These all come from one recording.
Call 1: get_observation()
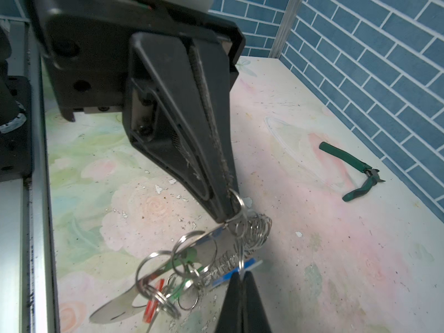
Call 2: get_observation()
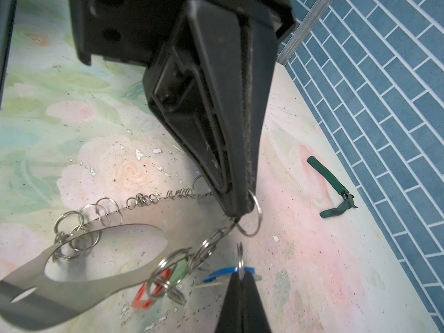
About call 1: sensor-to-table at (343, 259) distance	291 millimetres
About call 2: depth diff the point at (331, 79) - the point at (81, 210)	431 millimetres
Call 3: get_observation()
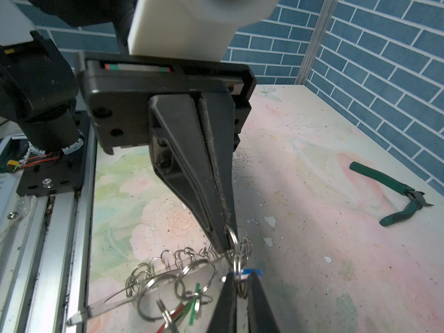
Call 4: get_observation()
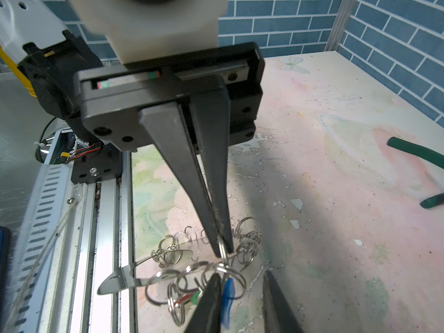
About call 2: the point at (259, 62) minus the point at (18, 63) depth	-170 millimetres
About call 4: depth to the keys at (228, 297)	97 millimetres
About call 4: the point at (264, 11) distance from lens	586 millimetres
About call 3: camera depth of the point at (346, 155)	460 millimetres
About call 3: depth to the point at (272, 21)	628 millimetres
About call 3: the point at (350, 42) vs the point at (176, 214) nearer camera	the point at (176, 214)
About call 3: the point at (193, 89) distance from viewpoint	105 millimetres
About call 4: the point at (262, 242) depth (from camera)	262 millimetres
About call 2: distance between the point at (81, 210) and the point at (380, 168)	682 millimetres
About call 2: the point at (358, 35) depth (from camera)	563 millimetres
